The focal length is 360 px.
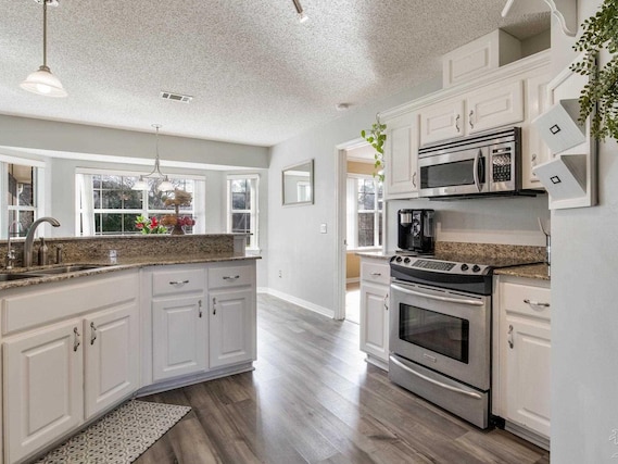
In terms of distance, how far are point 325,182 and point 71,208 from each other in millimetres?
3904

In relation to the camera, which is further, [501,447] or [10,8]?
[10,8]

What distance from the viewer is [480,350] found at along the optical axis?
203 cm

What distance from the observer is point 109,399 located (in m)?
2.17

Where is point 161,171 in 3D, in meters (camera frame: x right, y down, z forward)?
(-2.43, -1.01, 6.05)

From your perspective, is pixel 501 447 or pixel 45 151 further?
pixel 45 151

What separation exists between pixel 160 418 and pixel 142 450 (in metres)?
0.31

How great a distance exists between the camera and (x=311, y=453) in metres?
1.85

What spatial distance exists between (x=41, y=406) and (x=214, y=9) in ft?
7.77

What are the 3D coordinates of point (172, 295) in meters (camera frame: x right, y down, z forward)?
(-0.95, 0.44, 2.54)

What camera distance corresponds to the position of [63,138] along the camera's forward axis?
4.77 m

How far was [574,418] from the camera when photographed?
967mm

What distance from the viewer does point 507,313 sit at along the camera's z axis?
1.95m

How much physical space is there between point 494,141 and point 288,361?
7.59ft

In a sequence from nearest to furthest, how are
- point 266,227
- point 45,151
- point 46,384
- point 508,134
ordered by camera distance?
point 46,384, point 508,134, point 45,151, point 266,227

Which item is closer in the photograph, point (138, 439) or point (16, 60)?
point (138, 439)

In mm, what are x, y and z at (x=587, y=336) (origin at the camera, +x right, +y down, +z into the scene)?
(730, 273, 916)

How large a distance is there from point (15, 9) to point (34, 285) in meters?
1.78

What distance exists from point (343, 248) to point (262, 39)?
2.50 m

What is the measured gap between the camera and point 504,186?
217 centimetres

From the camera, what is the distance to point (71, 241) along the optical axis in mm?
2669

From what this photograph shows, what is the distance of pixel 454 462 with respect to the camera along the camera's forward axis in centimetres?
175

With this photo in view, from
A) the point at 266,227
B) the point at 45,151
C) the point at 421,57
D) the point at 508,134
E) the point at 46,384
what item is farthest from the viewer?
the point at 266,227
